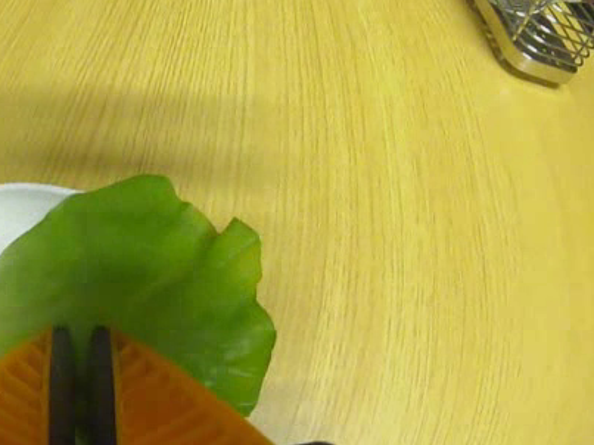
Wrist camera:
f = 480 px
**distance from camera to the spot at (467, 364)? Report lengths in centimetres.**
22.5

**Give me the depth of the spot at (192, 279). Report lengths in centimetres.**
16.5

**Check whether the spot at (428, 395) lies at a greater depth than the spot at (425, 136). Reply YES or NO.**
NO

**distance from the spot at (425, 136) to the spot at (428, 395)? Report lengths in centimetres.**
16.5

**Check whether the distance from the camera to the spot at (6, 78) exceeds 10 cm. Reply YES or NO.**
YES

